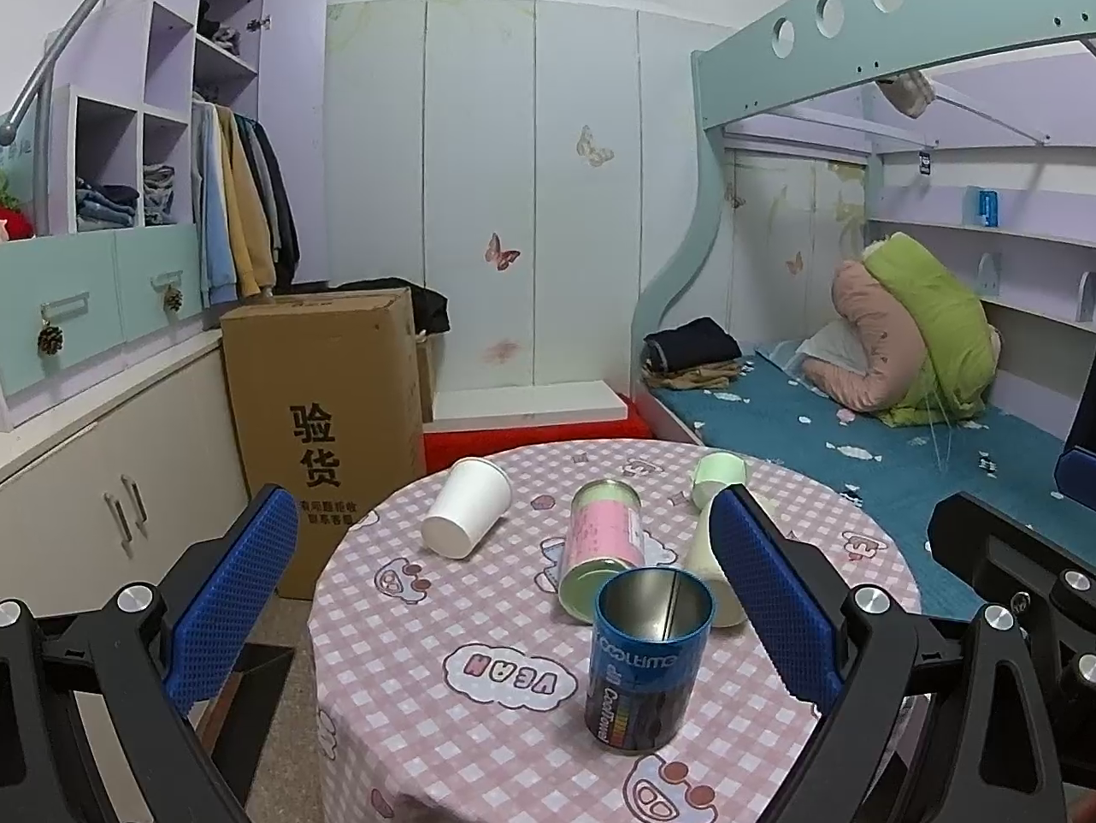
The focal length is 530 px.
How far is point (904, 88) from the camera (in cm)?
82.4
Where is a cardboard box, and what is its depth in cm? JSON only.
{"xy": [324, 397], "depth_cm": 115.7}
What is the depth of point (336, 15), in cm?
158.1
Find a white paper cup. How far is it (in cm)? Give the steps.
Position in the image: (476, 494)
Edge pixels: (438, 494), (494, 523)
Apparent span = sqrt((494 - 438)**2 + (523 - 494)**2) = 63 px
Real span ~ 5.9 cm
Distance from the camera = focal length * real span / apparent span = 530 * 5.9 / 63 = 49.6 cm
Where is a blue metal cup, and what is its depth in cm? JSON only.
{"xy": [652, 618], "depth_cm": 24.0}
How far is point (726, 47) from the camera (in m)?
1.454
